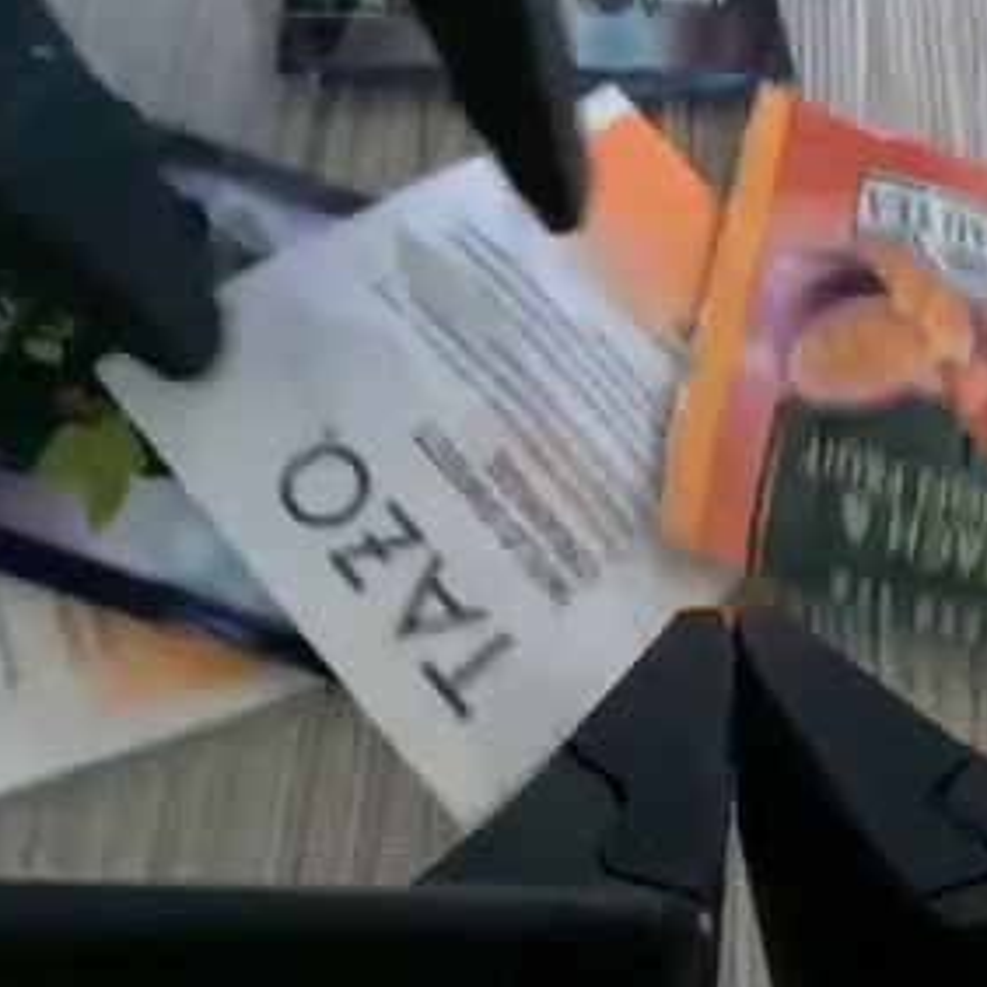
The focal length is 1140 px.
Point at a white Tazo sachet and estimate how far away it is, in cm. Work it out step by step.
Location: (411, 446)
Edge pixels: (281, 602), (705, 263)
Size in the image = sqrt((705 - 281)**2 + (602 - 263)**2) = 543 px
Actual size ~ 6.8 cm
Distance from the camera = focal length * actual size / size in the image = 1140 * 6.8 / 543 = 14.3 cm
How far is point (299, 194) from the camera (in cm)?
14.6
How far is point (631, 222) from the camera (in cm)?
14.9
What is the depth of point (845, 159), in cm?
15.8
